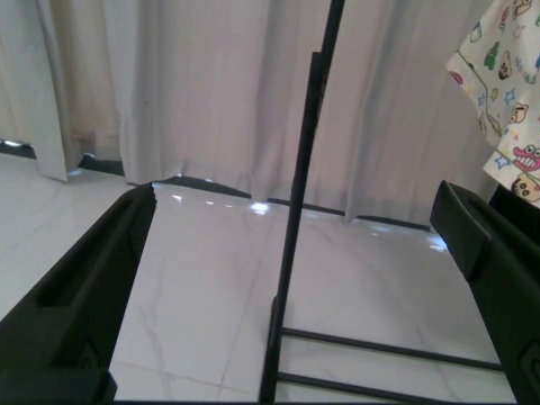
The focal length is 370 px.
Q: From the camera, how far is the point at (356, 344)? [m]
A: approx. 1.019 meters
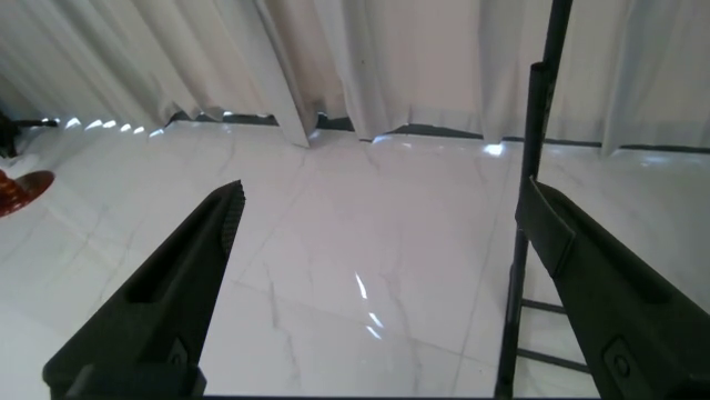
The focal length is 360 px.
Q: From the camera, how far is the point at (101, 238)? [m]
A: approx. 1.662 meters
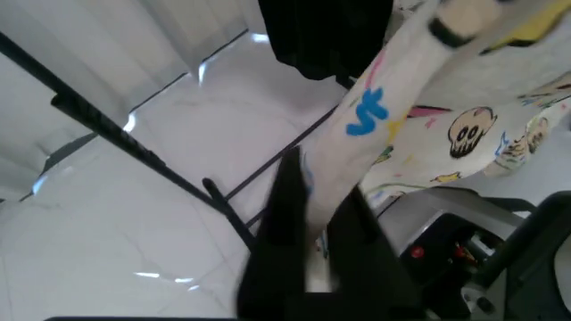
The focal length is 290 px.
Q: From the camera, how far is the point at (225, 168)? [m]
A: approx. 1.226 meters
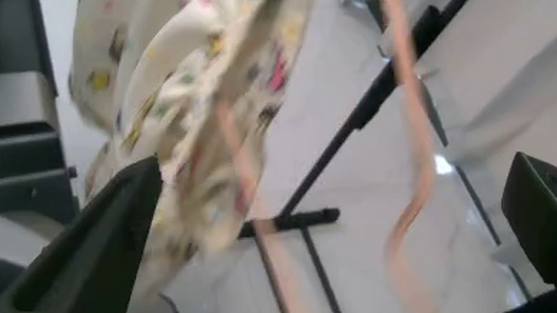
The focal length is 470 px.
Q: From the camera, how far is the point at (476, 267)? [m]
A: approx. 1.478 meters
